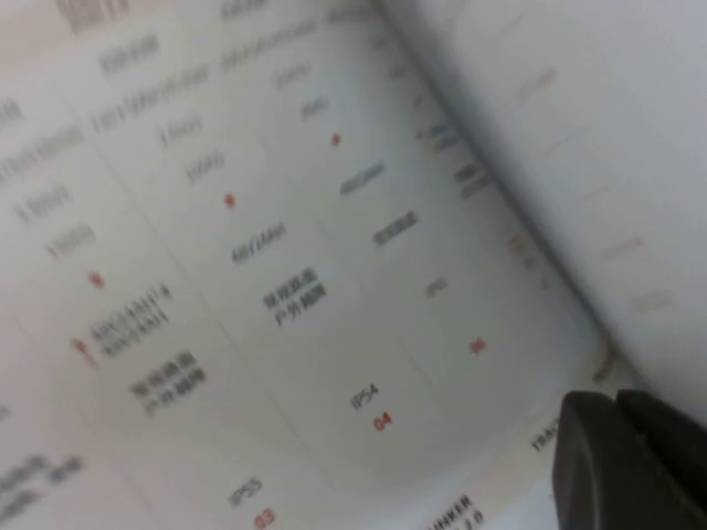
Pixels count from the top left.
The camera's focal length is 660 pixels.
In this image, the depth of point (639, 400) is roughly 0.11 meters.
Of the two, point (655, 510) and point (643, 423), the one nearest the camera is point (655, 510).
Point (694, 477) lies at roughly 0.09 meters from the camera.
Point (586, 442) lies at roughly 0.09 meters from the camera.
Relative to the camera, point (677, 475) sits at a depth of 0.09 meters.
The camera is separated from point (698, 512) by 0.08 meters.
